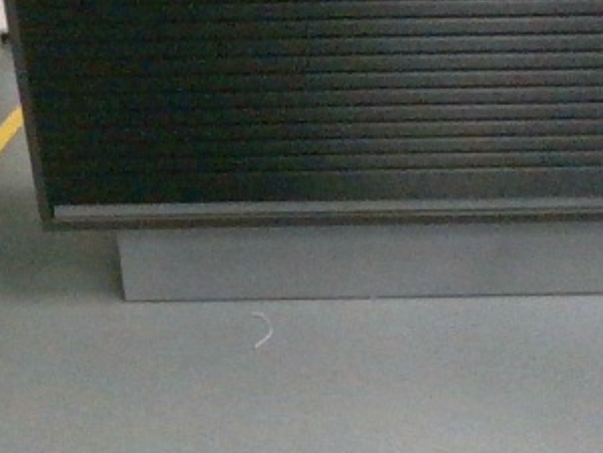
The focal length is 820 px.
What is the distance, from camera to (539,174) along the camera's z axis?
45.34 inches

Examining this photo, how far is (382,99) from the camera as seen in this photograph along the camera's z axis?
1097 millimetres

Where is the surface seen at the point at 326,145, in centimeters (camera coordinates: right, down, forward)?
(3.3, -10.7, 111.6)

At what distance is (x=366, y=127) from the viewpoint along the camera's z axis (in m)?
1.111

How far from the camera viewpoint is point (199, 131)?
3.606 feet

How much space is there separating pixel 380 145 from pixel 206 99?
0.243 metres

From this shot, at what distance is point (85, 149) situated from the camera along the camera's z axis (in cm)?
110.4

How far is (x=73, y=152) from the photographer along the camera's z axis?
1105 millimetres

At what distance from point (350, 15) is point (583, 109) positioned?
0.342 m

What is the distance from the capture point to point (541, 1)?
1.064 meters

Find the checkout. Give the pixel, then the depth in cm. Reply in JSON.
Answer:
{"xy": [457, 5], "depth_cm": 105.8}

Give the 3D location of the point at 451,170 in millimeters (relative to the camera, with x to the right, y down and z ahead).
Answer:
(206, -76, 1140)

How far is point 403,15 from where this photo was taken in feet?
3.470

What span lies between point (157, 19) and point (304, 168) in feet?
0.891

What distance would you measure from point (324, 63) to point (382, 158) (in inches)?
5.98
